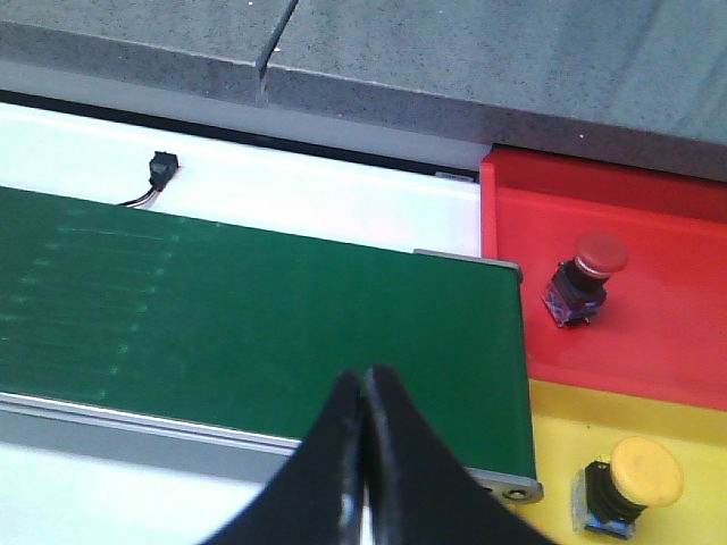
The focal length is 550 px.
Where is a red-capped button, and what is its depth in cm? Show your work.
Pixel: (602, 252)
Edges: (577, 253), (627, 253)
Span in pixels = 627 - 577 = 50 px
Real span ≈ 3.4 cm
Distance from the camera = focal length × real span / span in pixels = 550 × 3.4 / 50 = 37.4 cm
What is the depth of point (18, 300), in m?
0.332
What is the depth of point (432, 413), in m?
0.309
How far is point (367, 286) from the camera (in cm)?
36.2
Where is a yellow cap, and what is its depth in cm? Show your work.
Pixel: (648, 476)
Edges: (611, 471), (680, 471)
Span in pixels = 680 - 611 = 69 px
Real span ≈ 3.6 cm
Distance from the camera = focal length × real span / span in pixels = 550 × 3.6 / 69 = 28.7 cm
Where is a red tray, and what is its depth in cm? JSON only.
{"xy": [654, 345], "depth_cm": 43.4}
